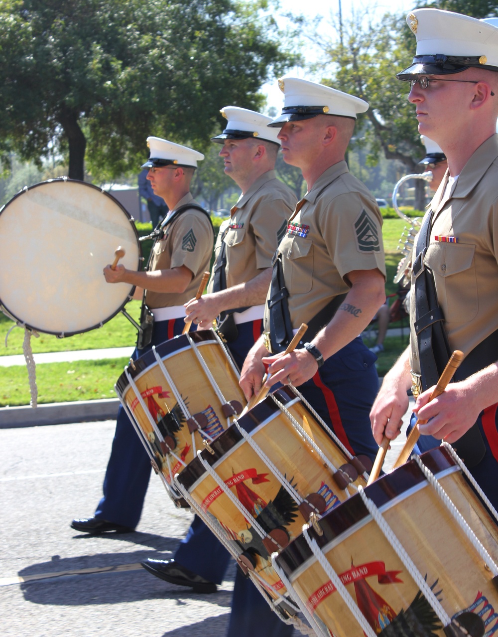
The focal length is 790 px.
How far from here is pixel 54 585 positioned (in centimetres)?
370

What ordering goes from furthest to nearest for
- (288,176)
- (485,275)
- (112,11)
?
(288,176) → (112,11) → (485,275)

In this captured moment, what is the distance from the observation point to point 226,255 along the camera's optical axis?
393 centimetres

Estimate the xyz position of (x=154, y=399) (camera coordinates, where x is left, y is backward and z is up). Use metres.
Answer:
(0.39, -3.24, -0.33)

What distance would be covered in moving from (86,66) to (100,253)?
13.2 meters

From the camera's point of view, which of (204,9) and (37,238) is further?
(204,9)

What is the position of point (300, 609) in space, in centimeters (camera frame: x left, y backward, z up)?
(-14, -220, -81)

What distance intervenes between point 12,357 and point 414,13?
29.1ft

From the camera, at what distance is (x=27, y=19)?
17.6m

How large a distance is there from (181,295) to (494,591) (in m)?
3.04

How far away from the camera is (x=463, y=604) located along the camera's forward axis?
1635 mm

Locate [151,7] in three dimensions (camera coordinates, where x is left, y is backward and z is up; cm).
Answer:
(219, -1784, 698)

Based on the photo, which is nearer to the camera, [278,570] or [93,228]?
[278,570]

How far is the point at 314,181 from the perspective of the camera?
3.11m

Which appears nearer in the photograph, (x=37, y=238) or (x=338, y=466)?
(x=338, y=466)

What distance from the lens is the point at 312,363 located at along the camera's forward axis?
8.58 ft

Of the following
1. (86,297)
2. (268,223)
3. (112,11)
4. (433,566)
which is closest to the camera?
(433,566)

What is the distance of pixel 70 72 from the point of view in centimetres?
1689

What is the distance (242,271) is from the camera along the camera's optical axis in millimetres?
3854

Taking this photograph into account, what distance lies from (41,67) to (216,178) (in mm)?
37126

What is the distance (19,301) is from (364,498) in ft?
10.7

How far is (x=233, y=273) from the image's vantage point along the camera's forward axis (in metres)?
3.88

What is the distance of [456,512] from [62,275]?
11.1ft
